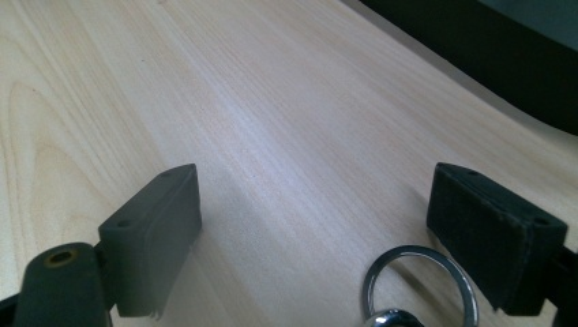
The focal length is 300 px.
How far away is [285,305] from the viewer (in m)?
0.089

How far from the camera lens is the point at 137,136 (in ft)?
0.388

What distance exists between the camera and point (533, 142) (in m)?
0.117

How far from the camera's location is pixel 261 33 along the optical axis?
14.9cm

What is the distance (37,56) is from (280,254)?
150mm

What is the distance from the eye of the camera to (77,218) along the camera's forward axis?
3.99 inches

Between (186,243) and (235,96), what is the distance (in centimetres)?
6.7

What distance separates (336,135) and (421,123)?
0.119 feet

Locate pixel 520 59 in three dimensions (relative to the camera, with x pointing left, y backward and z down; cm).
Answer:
(-8.9, -11.4, -4.0)

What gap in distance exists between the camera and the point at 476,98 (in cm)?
12.8

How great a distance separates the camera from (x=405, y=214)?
0.103 meters

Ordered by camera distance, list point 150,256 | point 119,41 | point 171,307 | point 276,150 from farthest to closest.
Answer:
1. point 119,41
2. point 276,150
3. point 171,307
4. point 150,256

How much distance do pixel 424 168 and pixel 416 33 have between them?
7.5cm

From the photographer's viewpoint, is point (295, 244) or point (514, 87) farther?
point (514, 87)

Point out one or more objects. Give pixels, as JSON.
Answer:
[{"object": "metal ring", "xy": [419, 286]}]

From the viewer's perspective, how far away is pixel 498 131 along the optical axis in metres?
0.119

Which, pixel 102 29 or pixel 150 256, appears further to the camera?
pixel 102 29

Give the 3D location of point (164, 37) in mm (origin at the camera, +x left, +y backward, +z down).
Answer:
(63, -149, -63)
